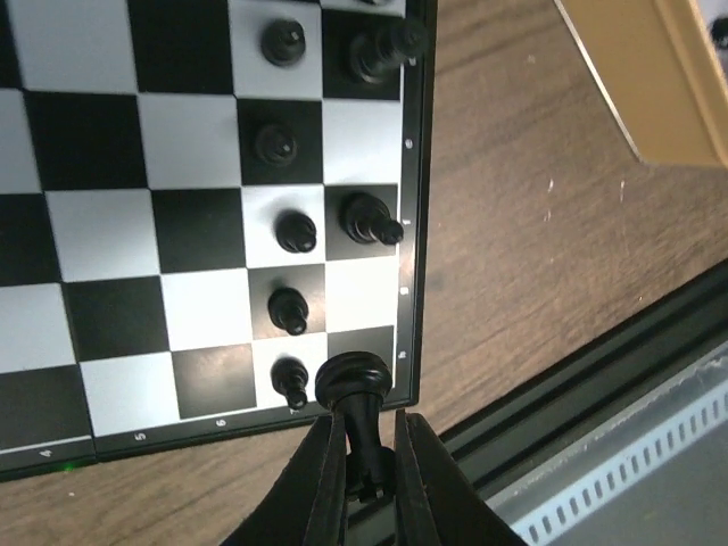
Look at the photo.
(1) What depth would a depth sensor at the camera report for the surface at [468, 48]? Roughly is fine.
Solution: Close to 8 in.
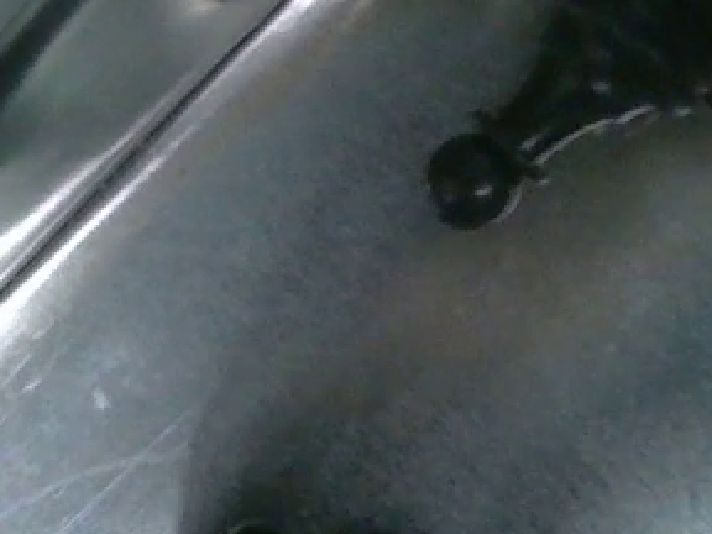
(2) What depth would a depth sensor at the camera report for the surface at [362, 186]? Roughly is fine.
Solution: Close to 4 in.
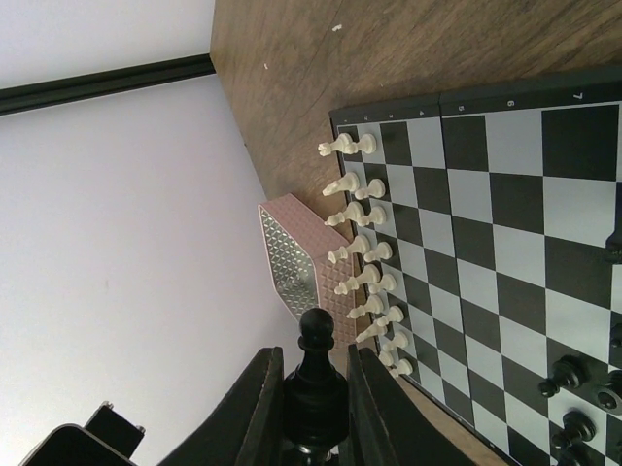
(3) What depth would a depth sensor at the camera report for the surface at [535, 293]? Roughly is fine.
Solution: Close to 8 in.
